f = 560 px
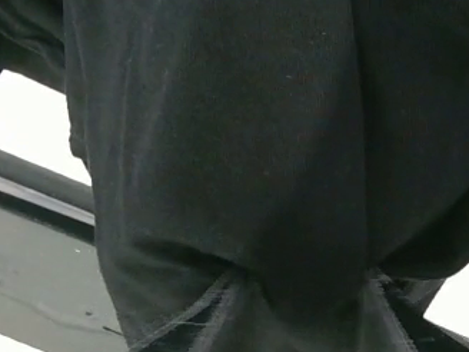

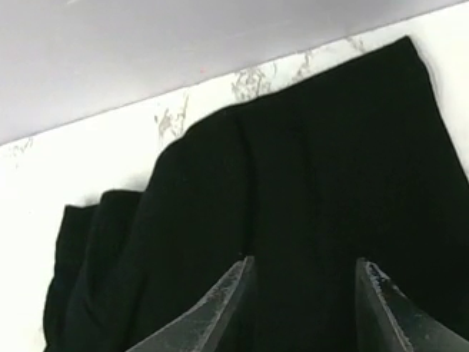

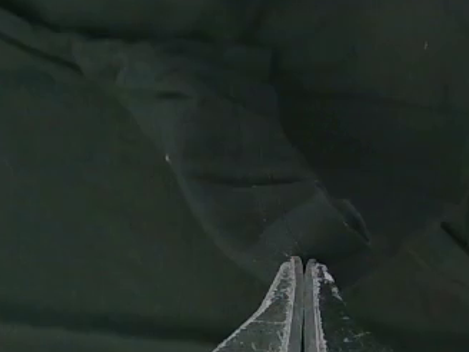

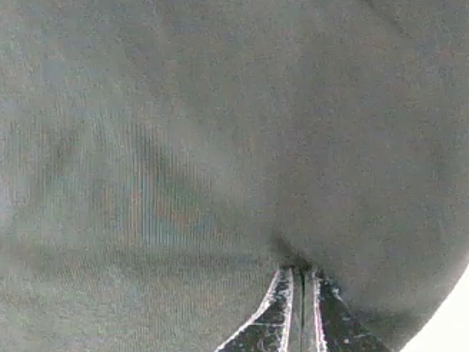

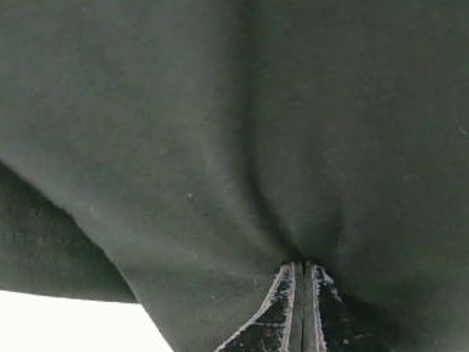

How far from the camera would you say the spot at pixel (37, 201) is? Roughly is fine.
160 millimeters or so.
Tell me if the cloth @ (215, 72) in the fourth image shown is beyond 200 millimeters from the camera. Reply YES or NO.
NO.
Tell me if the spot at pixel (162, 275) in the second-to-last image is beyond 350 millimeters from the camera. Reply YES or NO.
NO.
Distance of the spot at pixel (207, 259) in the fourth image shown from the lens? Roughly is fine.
That's 149 millimeters.
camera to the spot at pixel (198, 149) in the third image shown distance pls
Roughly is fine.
Close to 244 millimeters.
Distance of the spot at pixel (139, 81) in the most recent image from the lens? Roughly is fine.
It's about 135 millimeters away.
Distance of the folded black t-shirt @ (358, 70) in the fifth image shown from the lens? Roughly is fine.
Estimated at 125 millimeters.
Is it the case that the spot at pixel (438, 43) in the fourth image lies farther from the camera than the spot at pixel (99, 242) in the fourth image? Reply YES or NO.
NO.
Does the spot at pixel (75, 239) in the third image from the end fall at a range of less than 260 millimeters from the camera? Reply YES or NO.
NO.
